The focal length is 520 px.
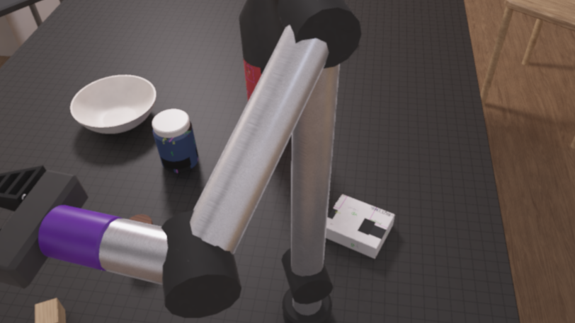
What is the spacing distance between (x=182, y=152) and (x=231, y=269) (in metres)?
0.595

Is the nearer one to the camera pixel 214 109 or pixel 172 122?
pixel 172 122

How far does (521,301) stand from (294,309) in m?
1.024

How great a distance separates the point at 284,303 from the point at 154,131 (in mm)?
395

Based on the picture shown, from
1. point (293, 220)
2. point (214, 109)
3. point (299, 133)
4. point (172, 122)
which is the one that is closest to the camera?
point (299, 133)

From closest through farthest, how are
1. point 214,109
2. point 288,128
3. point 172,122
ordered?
1. point 288,128
2. point 172,122
3. point 214,109

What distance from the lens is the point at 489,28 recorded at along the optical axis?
8.259ft

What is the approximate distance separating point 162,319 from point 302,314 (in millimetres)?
208

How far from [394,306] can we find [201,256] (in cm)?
48.2

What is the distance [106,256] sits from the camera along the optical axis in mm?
381

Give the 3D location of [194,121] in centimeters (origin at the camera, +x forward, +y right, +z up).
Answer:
(107.2, -19.2, 8.2)

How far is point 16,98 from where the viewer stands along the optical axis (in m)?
1.147

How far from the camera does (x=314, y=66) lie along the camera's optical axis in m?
0.401

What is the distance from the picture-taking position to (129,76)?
1.106 meters

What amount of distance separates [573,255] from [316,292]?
1.253 meters

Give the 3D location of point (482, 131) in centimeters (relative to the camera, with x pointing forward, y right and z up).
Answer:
(102.3, 38.4, 5.9)

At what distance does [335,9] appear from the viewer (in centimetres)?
38.7

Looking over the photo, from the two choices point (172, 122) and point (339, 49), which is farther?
point (172, 122)

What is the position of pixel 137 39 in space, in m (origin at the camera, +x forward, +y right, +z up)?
(1.307, -0.376, 0.307)

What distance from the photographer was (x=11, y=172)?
45.0 centimetres

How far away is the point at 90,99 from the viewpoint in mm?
1090

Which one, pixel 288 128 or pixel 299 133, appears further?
pixel 299 133

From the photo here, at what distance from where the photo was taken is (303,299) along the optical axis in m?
0.666
